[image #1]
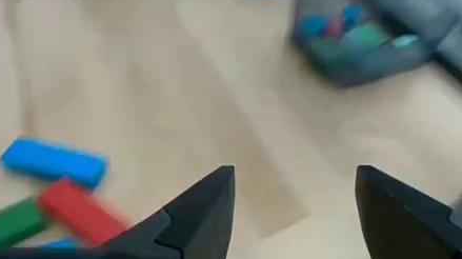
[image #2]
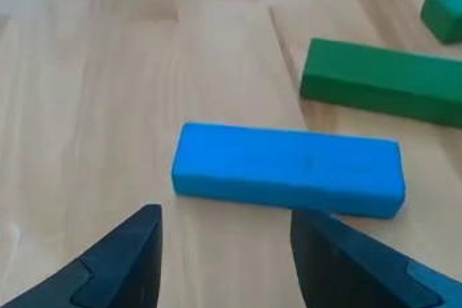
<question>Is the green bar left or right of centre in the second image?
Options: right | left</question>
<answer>right</answer>
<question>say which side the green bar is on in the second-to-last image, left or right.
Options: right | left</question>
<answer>left</answer>
